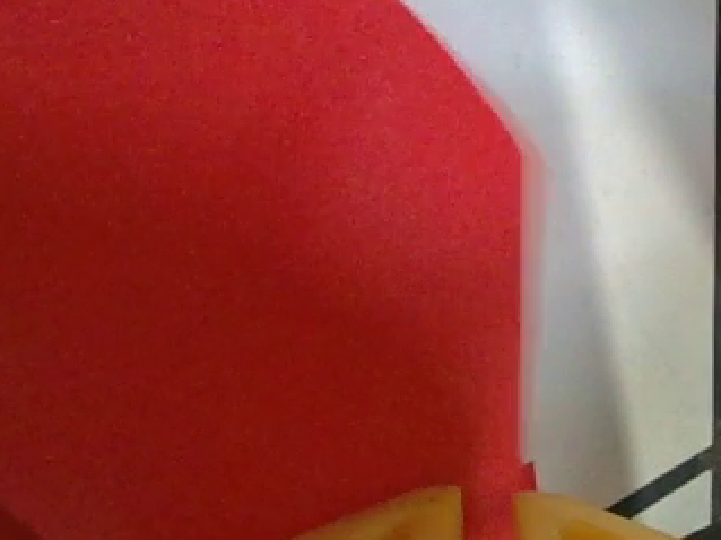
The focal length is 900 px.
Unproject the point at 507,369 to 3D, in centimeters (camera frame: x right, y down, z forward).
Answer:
(1.7, 1.2, 10.4)

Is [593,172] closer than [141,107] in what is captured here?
No

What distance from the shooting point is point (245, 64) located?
0.258 feet

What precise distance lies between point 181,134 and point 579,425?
0.233ft

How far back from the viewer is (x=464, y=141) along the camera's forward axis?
9.6 centimetres

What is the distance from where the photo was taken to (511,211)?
10.2 cm

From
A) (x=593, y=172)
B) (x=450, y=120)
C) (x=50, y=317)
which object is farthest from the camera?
(x=593, y=172)

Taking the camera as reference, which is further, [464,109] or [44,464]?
[464,109]

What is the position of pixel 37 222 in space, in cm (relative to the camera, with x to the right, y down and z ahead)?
(-2.4, -0.4, 7.0)

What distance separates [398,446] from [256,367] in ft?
0.064

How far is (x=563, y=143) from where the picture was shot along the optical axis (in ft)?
0.365

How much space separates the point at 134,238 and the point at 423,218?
3.1cm

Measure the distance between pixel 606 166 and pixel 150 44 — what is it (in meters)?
0.067

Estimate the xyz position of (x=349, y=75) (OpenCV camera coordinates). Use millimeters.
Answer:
(-1, -19, 86)

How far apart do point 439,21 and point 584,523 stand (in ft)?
0.175

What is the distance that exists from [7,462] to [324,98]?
40 millimetres

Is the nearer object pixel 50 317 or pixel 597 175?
pixel 50 317

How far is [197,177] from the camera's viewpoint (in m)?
0.077

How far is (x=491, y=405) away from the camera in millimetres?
101

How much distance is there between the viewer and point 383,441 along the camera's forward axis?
9.3 centimetres

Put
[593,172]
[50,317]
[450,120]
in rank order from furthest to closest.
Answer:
1. [593,172]
2. [450,120]
3. [50,317]

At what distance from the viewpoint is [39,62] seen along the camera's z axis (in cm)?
6.9

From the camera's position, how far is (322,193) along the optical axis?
8.5 centimetres
